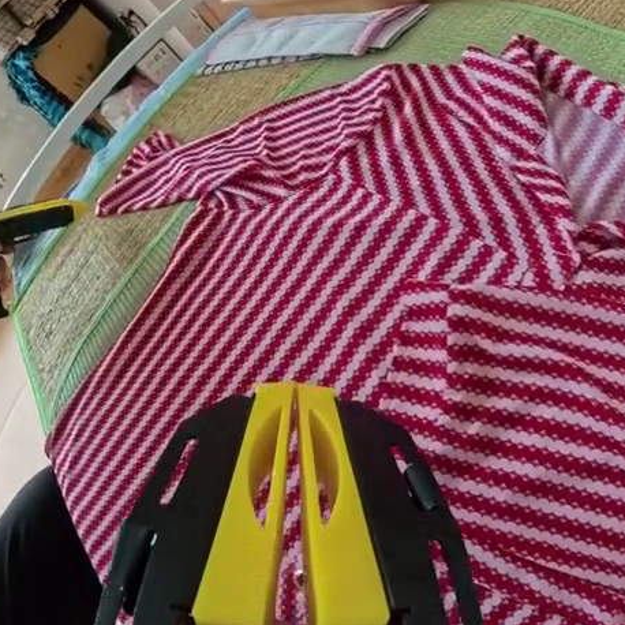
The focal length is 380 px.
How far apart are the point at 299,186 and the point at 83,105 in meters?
0.575

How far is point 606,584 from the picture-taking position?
0.144m

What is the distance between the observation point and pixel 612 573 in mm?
147

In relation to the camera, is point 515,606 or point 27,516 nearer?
point 515,606

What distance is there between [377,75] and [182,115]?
13.65 inches

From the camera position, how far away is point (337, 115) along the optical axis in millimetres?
400

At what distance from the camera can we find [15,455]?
1.619m

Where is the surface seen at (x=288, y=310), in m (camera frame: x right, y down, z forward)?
(-0.020, -0.002, 0.322)

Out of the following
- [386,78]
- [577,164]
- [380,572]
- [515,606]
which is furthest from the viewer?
[386,78]

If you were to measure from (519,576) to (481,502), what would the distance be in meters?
0.051

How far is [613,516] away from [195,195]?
49.1 centimetres

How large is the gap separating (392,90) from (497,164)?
148 mm

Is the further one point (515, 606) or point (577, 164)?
point (577, 164)

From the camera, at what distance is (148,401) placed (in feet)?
1.149

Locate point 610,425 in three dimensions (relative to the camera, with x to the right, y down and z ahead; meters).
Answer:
(0.177, 0.056, 0.181)

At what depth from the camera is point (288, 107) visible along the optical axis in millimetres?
442

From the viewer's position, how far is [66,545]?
0.337 metres

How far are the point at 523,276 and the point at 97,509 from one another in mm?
438

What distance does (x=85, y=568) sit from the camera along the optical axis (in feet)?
1.088

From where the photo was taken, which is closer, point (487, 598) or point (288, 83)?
point (487, 598)

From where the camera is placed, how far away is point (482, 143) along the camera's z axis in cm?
30.8

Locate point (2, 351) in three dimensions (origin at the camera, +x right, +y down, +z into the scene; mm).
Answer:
(-2152, 159, 2150)

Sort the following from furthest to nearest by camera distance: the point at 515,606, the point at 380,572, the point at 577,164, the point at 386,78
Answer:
the point at 386,78 → the point at 577,164 → the point at 515,606 → the point at 380,572
